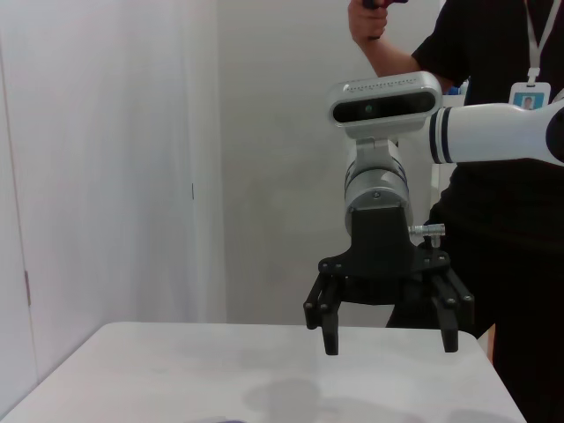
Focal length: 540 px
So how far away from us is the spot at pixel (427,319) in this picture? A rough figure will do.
41 in
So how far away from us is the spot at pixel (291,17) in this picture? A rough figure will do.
67 in
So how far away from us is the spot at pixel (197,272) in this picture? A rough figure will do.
59 in
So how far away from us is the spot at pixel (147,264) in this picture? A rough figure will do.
42 in
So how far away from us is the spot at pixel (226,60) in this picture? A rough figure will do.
69 in
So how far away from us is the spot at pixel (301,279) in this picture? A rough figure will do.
74 in
